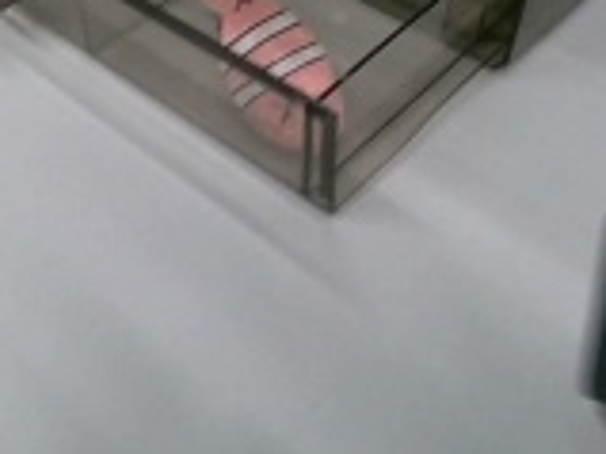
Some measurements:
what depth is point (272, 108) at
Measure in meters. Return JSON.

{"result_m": 0.166}

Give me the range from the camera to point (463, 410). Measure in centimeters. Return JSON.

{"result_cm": 15.3}

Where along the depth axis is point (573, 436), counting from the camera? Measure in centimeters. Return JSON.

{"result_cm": 15.1}

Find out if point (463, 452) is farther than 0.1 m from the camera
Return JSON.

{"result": true}

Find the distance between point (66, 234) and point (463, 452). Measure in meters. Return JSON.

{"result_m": 0.090}

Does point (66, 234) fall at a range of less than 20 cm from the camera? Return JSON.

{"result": true}

